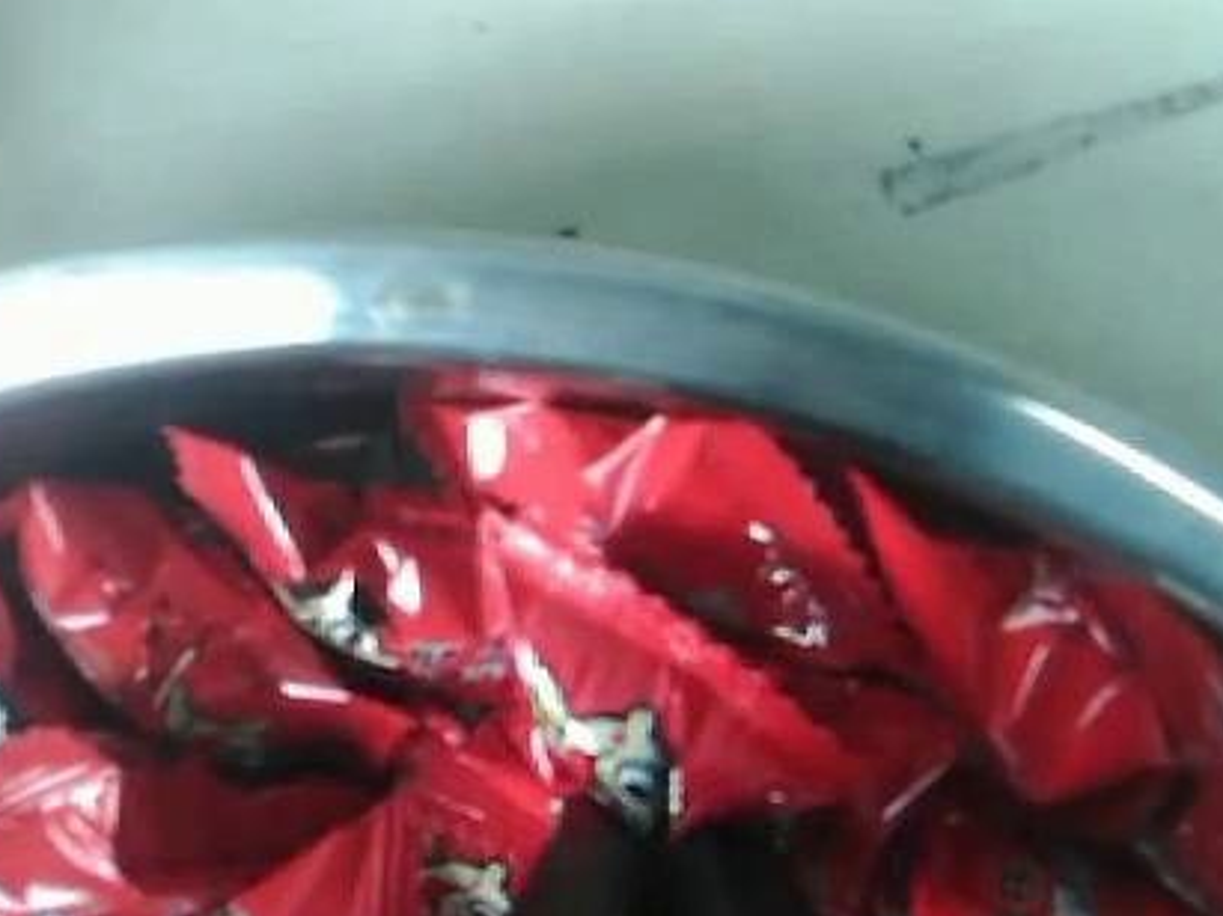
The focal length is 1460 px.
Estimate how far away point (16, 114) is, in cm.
13.6
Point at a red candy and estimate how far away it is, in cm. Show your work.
Pixel: (156, 614)
Edge pixels: (27, 497), (302, 747)
Span in the image = √((302 − 27)² + (747 − 497)²) = 372 px
True span ≈ 3.2 cm
Distance from the camera = focal length × true span ÷ span in the image = 1460 × 3.2 ÷ 372 = 12.6 cm
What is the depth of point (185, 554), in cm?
12.8
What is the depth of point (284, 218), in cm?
13.5
